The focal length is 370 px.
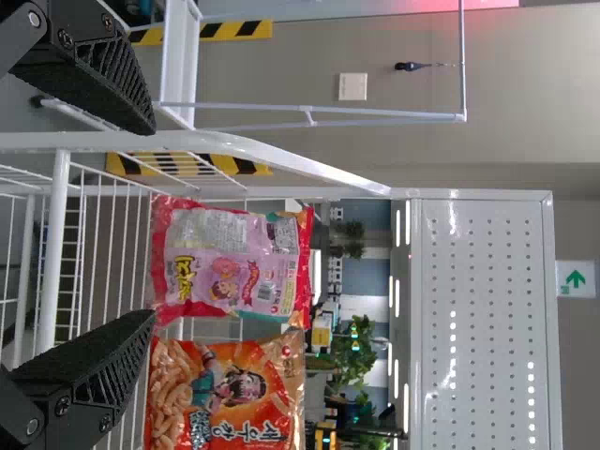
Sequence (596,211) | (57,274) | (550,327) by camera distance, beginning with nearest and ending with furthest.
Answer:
(57,274), (550,327), (596,211)

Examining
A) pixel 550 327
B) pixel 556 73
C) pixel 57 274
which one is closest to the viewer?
pixel 57 274

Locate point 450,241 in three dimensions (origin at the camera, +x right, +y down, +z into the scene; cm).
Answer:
(21.2, 2.8, 51.4)

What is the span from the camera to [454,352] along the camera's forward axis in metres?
0.500

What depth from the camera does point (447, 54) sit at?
152.8 cm

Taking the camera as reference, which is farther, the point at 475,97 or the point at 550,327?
the point at 475,97

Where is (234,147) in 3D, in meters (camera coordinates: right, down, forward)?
(-0.056, -0.064, 0.319)

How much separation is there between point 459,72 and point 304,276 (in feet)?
4.241

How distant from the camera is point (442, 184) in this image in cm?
172.3

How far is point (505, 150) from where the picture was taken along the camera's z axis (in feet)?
4.754

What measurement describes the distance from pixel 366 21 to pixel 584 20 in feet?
2.827

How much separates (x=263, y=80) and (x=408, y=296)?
54.15 inches

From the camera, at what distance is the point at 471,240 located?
0.511m

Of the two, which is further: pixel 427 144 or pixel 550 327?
pixel 427 144

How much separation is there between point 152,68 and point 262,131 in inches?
25.33

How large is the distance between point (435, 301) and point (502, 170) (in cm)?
125.2

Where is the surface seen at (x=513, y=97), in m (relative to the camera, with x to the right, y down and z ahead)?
(0.860, -0.497, 1.467)

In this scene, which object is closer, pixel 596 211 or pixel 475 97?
pixel 475 97

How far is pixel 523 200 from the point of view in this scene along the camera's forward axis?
50.8 cm

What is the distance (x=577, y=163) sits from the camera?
1425mm

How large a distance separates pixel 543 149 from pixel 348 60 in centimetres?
86.7

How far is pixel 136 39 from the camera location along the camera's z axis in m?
1.745

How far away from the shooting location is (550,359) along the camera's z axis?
48.6 centimetres
